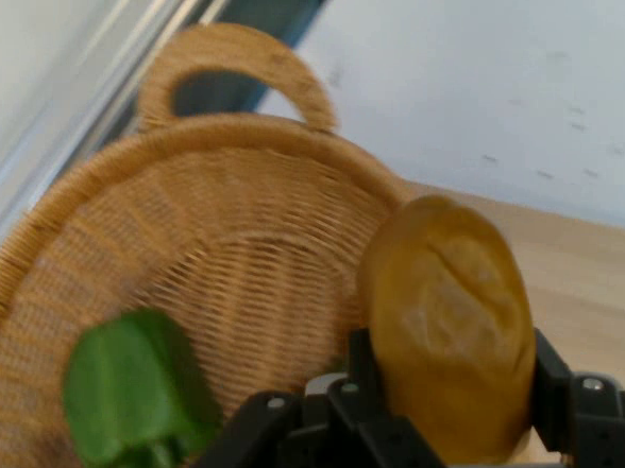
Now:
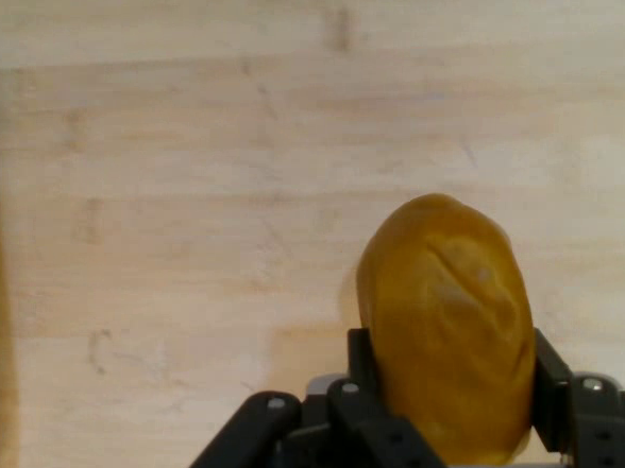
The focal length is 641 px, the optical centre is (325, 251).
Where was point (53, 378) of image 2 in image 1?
out of view
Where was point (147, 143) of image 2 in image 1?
hidden
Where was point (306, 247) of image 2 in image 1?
out of view
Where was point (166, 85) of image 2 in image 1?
out of view
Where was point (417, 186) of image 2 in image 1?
out of view
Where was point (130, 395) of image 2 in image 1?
out of view
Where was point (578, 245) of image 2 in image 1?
out of view
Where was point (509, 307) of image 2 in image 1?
moved
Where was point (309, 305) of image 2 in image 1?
out of view
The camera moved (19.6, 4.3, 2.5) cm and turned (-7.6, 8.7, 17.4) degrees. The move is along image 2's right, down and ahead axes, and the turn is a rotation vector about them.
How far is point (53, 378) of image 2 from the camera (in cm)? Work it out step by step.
Match in image 1: out of view, so can't triangulate
Estimated depth ≈ 32.9 cm
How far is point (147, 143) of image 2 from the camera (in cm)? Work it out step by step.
Match in image 1: hidden, so can't triangulate
Estimated depth ≈ 33.7 cm
